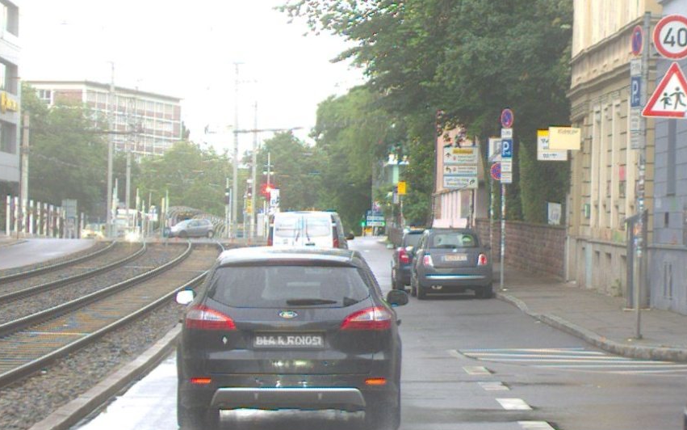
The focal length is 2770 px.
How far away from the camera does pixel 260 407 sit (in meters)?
21.1

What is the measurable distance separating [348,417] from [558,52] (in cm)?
4529

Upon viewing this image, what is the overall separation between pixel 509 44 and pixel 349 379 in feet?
152

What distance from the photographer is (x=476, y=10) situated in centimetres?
7339

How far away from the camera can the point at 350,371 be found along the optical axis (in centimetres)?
2107

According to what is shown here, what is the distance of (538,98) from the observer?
66.7 metres

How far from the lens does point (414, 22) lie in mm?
76824

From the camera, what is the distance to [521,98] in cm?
6741

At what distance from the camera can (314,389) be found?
21.0m

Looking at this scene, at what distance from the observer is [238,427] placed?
22.9 m

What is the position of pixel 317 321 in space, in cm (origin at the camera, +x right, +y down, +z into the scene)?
(-20, 81, 2110)

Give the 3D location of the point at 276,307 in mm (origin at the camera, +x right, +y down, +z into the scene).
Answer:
(-510, 699, 21085)

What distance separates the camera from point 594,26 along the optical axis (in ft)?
217

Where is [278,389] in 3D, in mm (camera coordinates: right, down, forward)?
(-499, 1314, 20973)

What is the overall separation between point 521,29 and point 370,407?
1842 inches
